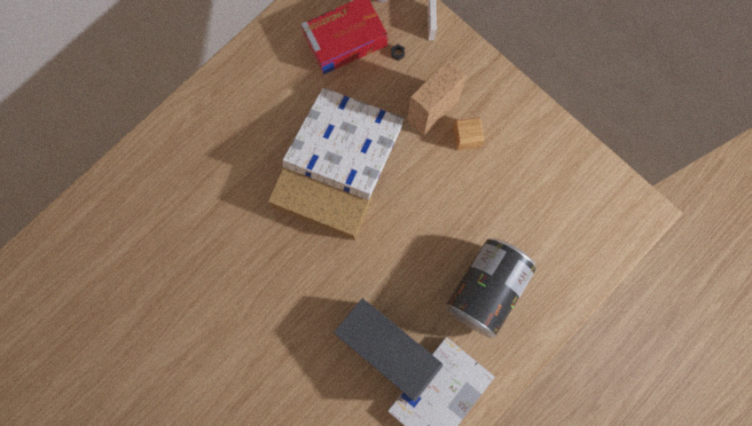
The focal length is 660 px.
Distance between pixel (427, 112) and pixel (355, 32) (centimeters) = 17.7
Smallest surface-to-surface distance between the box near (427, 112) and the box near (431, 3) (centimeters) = 7.1
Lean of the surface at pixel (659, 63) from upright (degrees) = 0
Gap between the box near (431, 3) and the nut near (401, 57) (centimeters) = 3.8
